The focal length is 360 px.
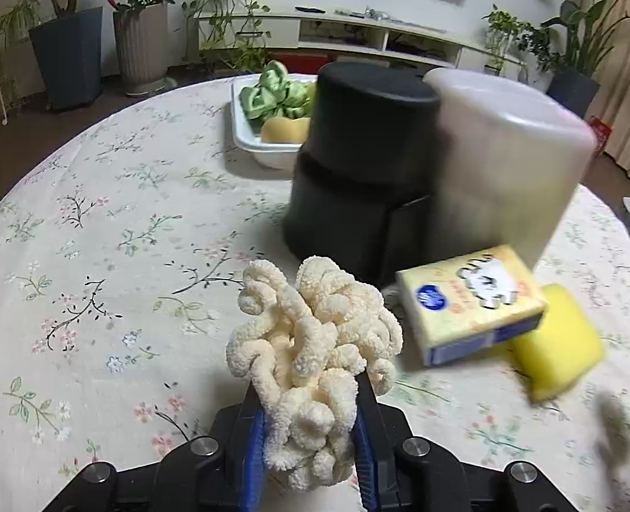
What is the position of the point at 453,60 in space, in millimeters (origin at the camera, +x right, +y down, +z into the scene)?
(842, -1216, 1851)

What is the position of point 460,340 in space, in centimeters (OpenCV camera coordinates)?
(7.3, 4.1, 16.5)

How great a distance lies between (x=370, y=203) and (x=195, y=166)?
17.6 centimetres

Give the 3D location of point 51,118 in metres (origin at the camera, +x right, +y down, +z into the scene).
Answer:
(-1.381, -0.768, 1.427)

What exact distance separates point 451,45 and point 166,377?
92.08 inches

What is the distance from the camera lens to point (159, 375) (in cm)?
15.8

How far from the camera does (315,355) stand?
0.321ft

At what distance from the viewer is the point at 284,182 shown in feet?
0.934

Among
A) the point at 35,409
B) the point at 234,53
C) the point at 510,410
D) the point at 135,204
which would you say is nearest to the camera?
the point at 35,409

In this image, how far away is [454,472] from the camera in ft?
0.203

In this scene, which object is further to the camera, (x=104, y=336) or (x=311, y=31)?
(x=311, y=31)

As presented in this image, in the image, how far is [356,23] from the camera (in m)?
1.617

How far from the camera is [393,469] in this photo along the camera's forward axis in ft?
0.223

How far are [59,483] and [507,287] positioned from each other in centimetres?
24.6

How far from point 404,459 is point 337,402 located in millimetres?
27

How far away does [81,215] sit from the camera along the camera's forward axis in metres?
0.234

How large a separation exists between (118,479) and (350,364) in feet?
0.237

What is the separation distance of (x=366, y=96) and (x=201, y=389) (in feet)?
0.517

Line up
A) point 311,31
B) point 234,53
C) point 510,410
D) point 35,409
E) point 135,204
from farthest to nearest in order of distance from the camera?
point 311,31
point 234,53
point 135,204
point 510,410
point 35,409

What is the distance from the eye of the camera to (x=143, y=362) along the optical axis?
0.161 metres

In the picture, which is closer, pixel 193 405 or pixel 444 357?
pixel 193 405

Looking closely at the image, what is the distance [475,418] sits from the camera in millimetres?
160

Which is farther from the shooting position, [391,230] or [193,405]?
[391,230]
